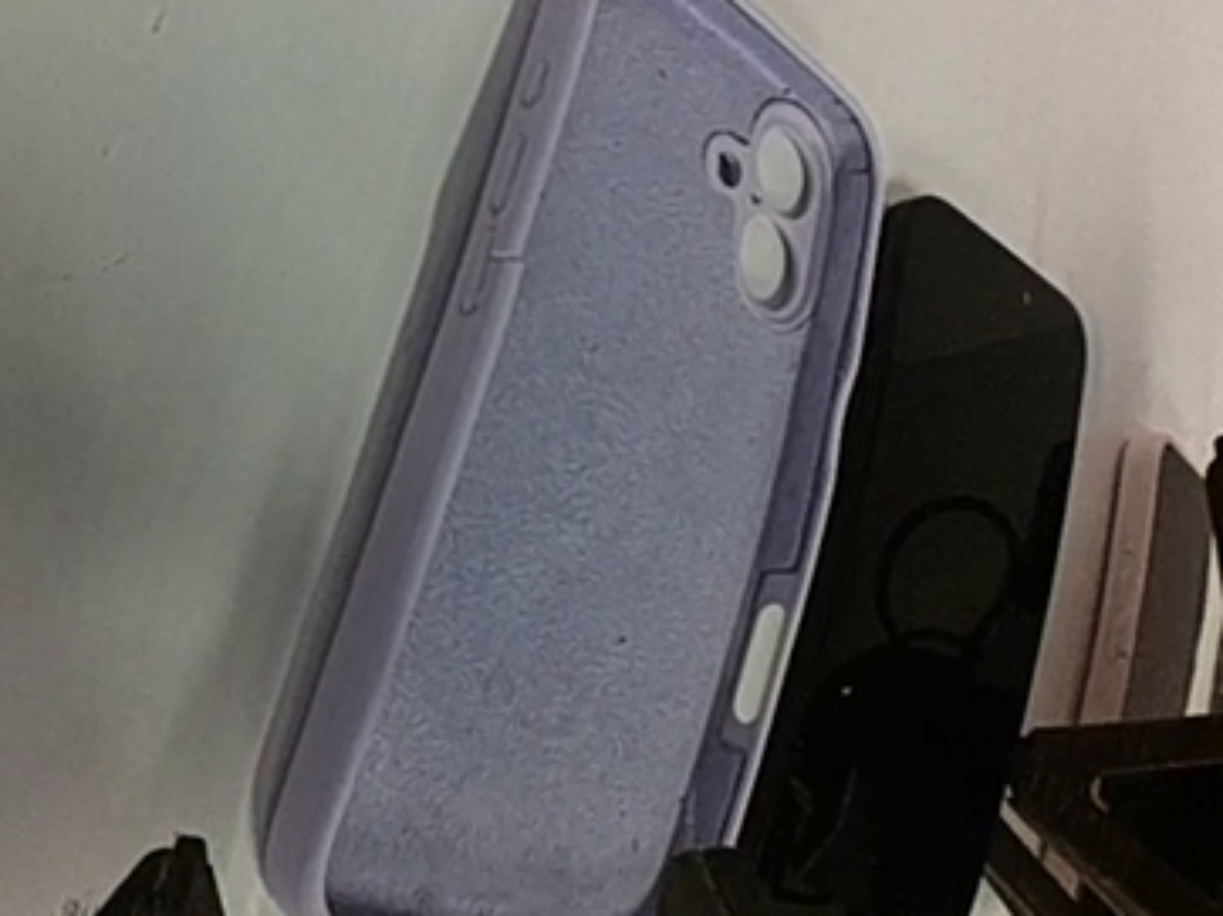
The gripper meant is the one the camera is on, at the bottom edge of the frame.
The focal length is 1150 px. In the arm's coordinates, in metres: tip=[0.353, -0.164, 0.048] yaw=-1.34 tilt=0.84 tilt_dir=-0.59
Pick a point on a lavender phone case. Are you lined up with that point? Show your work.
Lavender phone case: at (599, 474)
Spot straight below the gripper: (216, 792)
Gap right in the picture ≈ 0.059 m
Gap up in the picture ≈ 0.036 m
Picture right, in the arm's axes = (cos(yaw), sin(yaw)) = (cos(-1.34), sin(-1.34)) = (0.229, -0.973)
Picture up, in the arm's axes = (-sin(yaw), cos(yaw)) = (0.973, 0.229)
Move = gap right × picture right + gap up × picture up = 0.059 × (0.229, -0.973) + 0.036 × (0.973, 0.229) = (0.049, -0.049) m
Goal = tip + move = (0.353, -0.164) + (0.049, -0.049) = (0.402, -0.213) m
Length of the move = √(0.049² + (-0.049)²) = 0.069 m
Lined up (within 0.02 m)? 0.069 ≥ 0.02, so no
